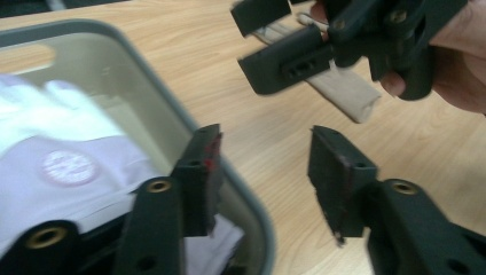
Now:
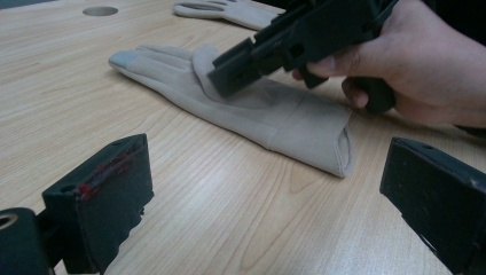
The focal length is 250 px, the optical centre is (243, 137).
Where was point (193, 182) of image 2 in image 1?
hidden
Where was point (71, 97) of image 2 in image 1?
[244, 87]
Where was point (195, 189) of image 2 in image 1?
hidden
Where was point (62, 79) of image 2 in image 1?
[235, 71]
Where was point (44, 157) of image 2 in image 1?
[241, 127]
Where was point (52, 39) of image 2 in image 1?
[219, 31]
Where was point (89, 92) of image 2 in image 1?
hidden
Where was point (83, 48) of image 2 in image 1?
[240, 44]
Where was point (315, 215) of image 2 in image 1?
hidden
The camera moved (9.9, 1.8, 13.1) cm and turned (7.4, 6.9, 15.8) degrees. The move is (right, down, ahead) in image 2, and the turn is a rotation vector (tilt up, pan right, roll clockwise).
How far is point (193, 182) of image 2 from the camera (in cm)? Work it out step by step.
Match in image 1: hidden, so can't triangulate
Depth by eye ≈ 16.3 cm
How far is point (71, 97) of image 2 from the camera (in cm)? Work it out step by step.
Match in image 1: (244, 87)
Lens distortion: small
With the camera's turn undone = (244, 87) rotated by (-7.4, -6.9, -15.8) degrees = (205, 125)
Parallax in x = 205 − 71 = 134 px
Pixels from centre = 205 − 243 = -38 px
Depth = (focal length × move right − pixels from centre × move ahead) / parallax = (250 × 9.9 − (-38) × 13.1) / 134 = (2475 − (-497.8)) / 134 = 2972.8 / 134 = 22.2 cm
